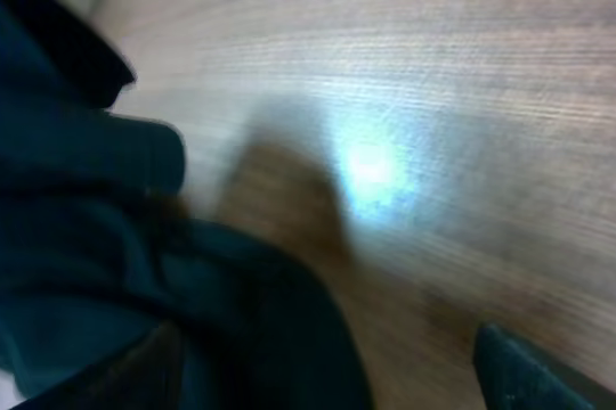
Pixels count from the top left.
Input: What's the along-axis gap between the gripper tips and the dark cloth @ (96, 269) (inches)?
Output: It's 3.1 in.
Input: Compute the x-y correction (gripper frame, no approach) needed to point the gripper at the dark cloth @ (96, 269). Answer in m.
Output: The gripper should go 0.119 m to the left and 0.033 m down.
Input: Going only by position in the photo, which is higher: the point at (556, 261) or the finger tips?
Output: In the photo, the point at (556, 261) appears higher than the finger tips.
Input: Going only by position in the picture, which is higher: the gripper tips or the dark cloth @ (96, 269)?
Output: The dark cloth @ (96, 269) is higher in the picture.
